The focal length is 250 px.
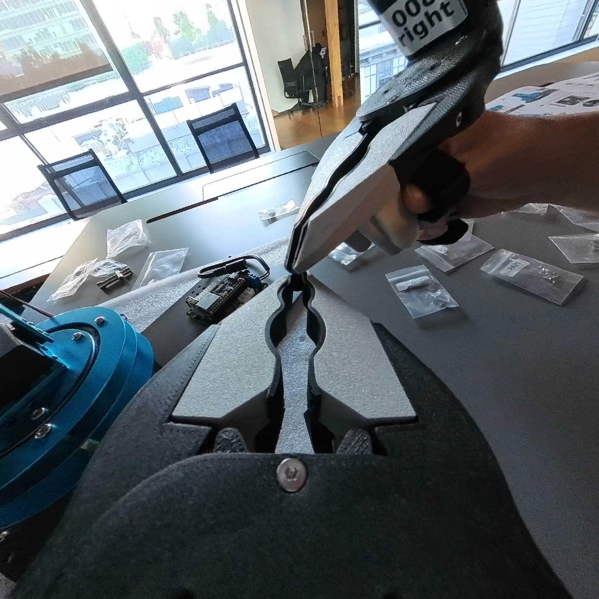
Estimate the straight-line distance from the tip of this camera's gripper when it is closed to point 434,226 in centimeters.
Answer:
10.4

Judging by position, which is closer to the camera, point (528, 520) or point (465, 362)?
point (528, 520)

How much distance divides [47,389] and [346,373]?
0.165 meters

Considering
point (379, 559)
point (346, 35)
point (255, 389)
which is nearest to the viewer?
point (379, 559)

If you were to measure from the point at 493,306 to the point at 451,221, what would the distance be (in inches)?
3.09

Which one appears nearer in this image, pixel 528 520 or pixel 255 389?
pixel 255 389

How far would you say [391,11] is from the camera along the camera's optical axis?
0.467ft

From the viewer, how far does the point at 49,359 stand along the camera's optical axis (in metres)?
0.136

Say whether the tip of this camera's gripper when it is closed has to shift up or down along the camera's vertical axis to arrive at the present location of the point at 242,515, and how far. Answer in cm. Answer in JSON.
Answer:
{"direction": "down", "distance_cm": 5.3}

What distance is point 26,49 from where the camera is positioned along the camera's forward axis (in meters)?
2.214

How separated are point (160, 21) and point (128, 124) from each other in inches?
38.62

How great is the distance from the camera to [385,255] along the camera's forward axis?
0.899 ft

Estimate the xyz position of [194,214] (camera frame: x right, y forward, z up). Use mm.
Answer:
(-194, 466, 158)

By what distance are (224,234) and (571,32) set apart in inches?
235.73

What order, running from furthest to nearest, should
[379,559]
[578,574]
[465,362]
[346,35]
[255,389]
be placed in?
1. [346,35]
2. [465,362]
3. [578,574]
4. [255,389]
5. [379,559]

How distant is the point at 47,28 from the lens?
217.6cm

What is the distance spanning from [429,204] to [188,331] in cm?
22.5

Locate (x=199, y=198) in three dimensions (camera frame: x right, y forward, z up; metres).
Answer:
(-0.208, 0.522, 0.210)

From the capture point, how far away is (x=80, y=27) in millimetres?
2222

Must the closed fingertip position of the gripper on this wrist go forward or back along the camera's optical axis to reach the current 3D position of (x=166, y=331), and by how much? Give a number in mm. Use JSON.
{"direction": "forward", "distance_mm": 99}

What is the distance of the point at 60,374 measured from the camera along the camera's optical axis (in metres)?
0.142

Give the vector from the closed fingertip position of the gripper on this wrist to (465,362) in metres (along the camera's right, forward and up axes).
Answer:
(0.118, 0.025, -0.059)

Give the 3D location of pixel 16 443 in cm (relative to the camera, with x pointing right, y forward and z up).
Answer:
(-13.2, 11.7, -6.7)

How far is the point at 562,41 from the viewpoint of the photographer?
3.445m

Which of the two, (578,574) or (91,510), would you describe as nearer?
(91,510)

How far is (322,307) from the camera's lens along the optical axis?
0.344 ft

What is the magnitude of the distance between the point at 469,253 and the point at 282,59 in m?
3.462
